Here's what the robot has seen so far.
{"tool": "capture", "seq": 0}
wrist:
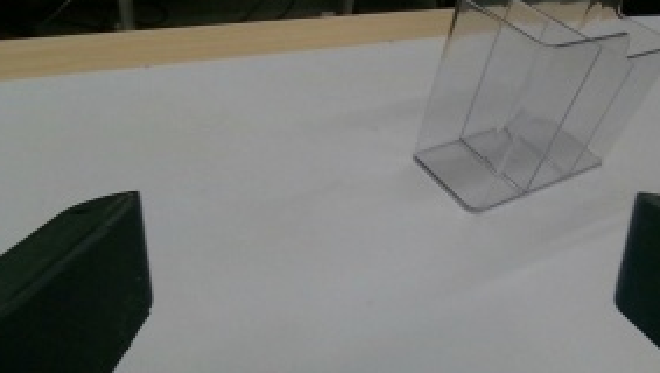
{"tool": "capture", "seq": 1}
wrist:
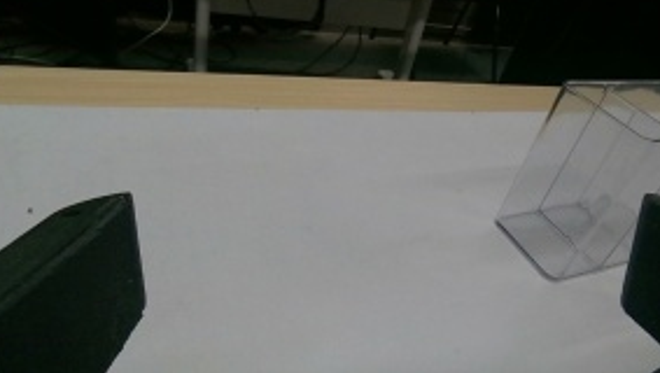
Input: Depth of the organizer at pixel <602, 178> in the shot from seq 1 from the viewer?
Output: 26cm
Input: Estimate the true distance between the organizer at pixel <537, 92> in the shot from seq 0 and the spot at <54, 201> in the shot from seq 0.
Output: 24cm
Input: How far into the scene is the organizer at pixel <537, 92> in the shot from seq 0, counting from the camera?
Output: 23cm
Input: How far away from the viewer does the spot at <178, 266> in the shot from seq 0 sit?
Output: 23cm
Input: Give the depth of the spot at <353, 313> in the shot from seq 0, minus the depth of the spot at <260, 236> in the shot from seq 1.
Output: -6cm
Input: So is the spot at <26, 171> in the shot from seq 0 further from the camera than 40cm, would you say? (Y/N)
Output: N
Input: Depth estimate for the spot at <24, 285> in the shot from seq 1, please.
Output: 6cm
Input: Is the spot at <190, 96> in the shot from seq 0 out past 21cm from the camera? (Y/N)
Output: Y
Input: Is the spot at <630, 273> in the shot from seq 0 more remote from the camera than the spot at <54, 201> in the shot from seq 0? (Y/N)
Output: N
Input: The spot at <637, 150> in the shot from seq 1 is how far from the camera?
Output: 24cm
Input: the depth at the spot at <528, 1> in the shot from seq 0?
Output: 28cm
